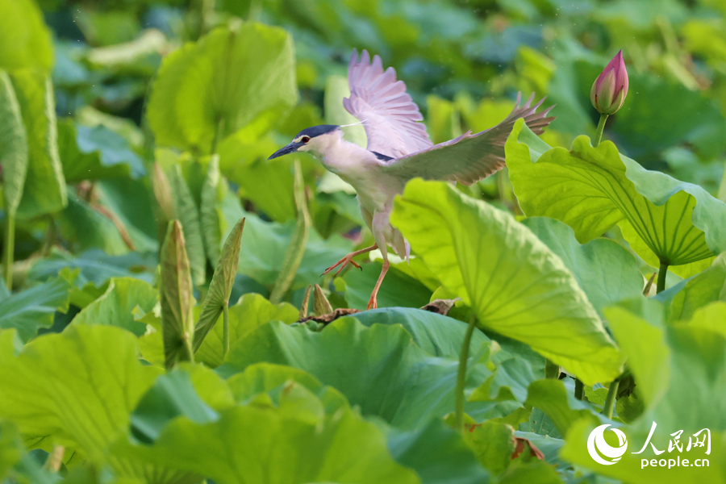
The green lotus leaf at 374,368 appears at a camera distance of 1.61 m.
The actual length of the green lotus leaf at 374,368 is close to 0.42 m.
